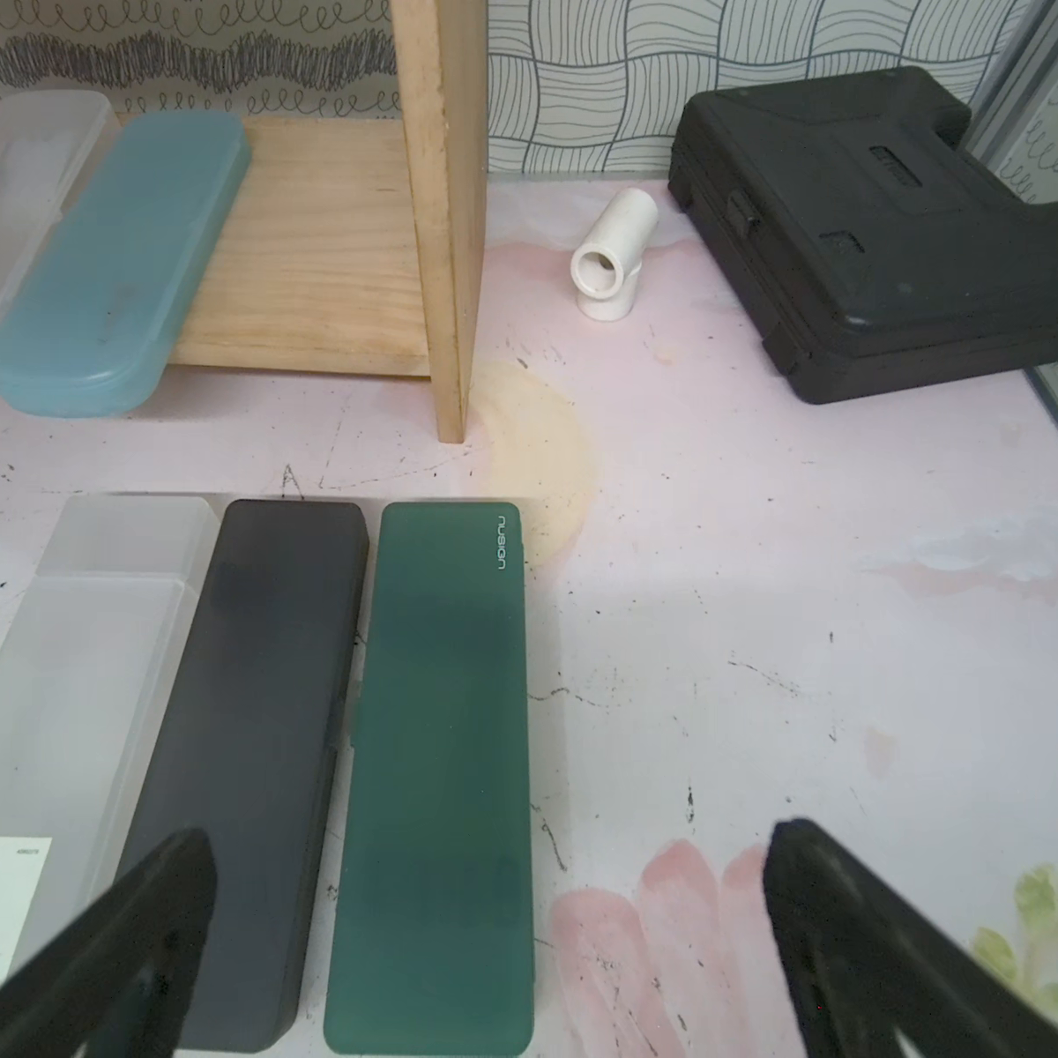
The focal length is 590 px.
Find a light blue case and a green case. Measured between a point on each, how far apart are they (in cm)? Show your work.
Light blue case: at (77, 354), depth: about 26.4 cm
Green case: at (430, 979), depth: about 19.6 cm
Difference across the image: about 26.6 cm
Depth difference = 26.4 - 19.6 = 6.8 cm
Straight-line distance = sqrt(difference across the image^2 + depth difference^2) = sqrt(26.6^2 + 6.8^2) = 27.5 cm
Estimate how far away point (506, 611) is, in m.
0.26
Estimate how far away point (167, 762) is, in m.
0.24
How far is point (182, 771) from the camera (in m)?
0.24
